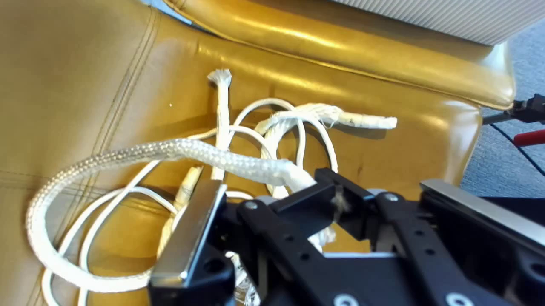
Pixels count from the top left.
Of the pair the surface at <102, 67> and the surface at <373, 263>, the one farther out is the surface at <102, 67>.
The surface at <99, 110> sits 313 millimeters from the camera.
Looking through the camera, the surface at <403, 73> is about 372 millimeters away.
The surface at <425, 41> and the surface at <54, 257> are 469 millimeters apart.
